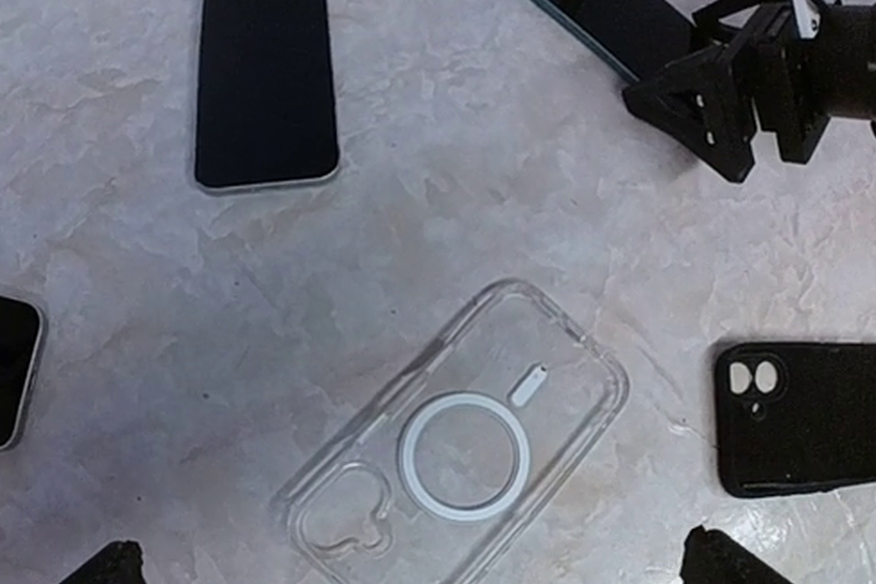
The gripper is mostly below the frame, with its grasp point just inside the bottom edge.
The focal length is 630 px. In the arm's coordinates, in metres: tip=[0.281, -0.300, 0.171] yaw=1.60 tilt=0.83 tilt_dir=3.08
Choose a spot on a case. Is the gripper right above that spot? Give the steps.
Case: at (414, 498)
Spot straight below the gripper: (374, 533)
Offset right in the picture ~ 0.017 m
Offset up in the picture ~ 0.014 m
Picture right, in the arm's axes = (cos(yaw), sin(yaw)) = (cos(1.60), sin(1.60)) = (-0.029, 1.000)
Picture up, in the arm's axes = (-sin(yaw), cos(yaw)) = (-1.000, -0.029)
Move = offset right * picture right + offset up * picture up = 0.017 * (-0.029, 1.000) + 0.014 * (-1.000, -0.029) = (-0.014, 0.017) m
Goal = tip + move = (0.281, -0.300) + (-0.014, 0.017) = (0.267, -0.283) m
Length of the move = sqrt((-0.014)**2 + 0.017**2) = 0.022 m
Lined up (within 0.02 m)? 0.022 >= 0.02, so no
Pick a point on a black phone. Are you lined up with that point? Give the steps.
Black phone: at (812, 416)
Spot straight below the gripper: (374, 533)
Offset right in the picture ~ 0.222 m
Offset up in the picture ~ 0.037 m
Picture right, in the arm's axes = (cos(yaw), sin(yaw)) = (cos(1.60), sin(1.60)) = (-0.029, 1.000)
Picture up, in the arm's axes = (-sin(yaw), cos(yaw)) = (-1.000, -0.029)
Move = offset right * picture right + offset up * picture up = 0.222 * (-0.029, 1.000) + 0.037 * (-1.000, -0.029) = (-0.043, 0.221) m
Goal = tip + move = (0.281, -0.300) + (-0.043, 0.221) = (0.238, -0.079) m
Length of the move = sqrt((-0.043)**2 + 0.221**2) = 0.225 m
Lined up (within 0.02 m)? 0.225 >= 0.02, so no
